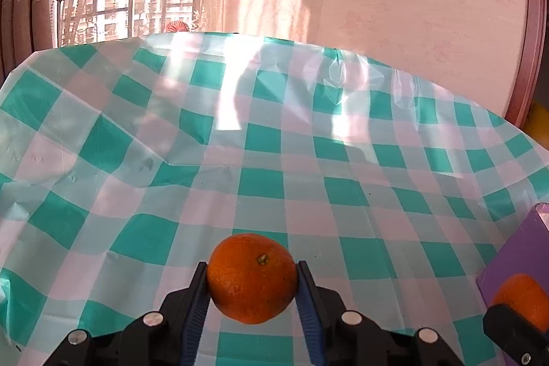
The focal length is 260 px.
From the image, the width of the orange at (x=251, y=271) is estimated at 4 cm.
